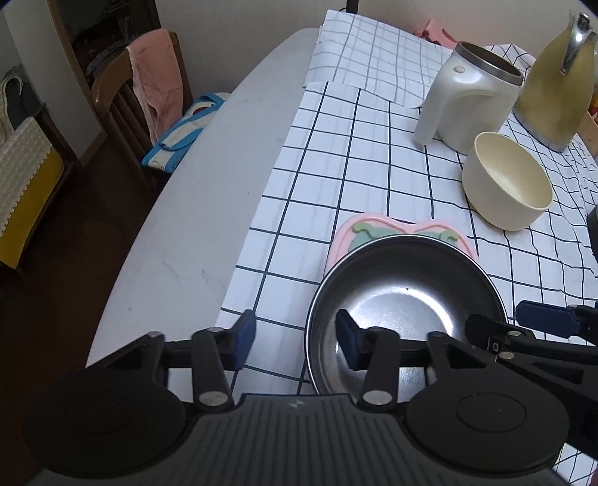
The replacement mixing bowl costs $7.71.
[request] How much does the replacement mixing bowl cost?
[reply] The replacement mixing bowl costs $7.71.
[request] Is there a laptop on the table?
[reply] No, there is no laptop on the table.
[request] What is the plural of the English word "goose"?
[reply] Geese
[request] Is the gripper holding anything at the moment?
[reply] The gripper's jaws are open and do not appear to be holding anything.
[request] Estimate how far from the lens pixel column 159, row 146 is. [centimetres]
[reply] 65.6cm
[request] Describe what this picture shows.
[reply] A black gripper reaches over a table with a black-and-white checked cloth, on which sit a shiny metal bowl, a cream bowl and two pitchers, with a pink towel hanging on a chair nearby.
